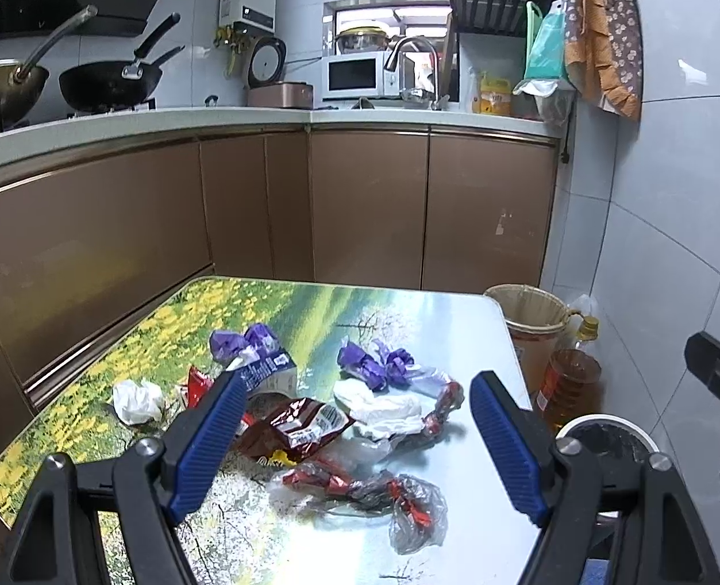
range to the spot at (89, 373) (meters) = 0.387
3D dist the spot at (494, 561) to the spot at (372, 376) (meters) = 0.240
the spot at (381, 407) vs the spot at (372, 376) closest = spot at (381, 407)
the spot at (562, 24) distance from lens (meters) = 0.657
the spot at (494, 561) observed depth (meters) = 0.199
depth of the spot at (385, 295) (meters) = 0.606
